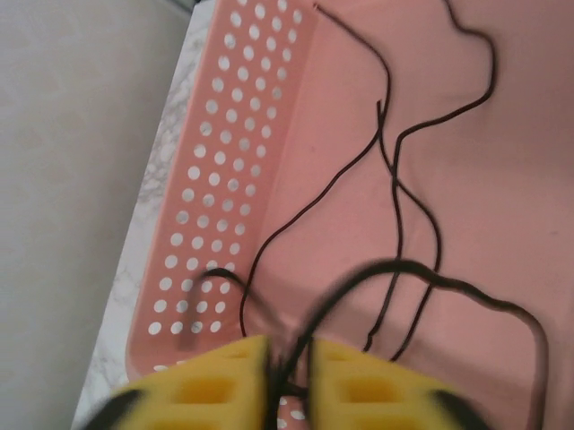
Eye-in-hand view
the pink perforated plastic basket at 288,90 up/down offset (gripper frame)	up 0.04 metres
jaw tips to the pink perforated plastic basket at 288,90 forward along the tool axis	0.21 metres
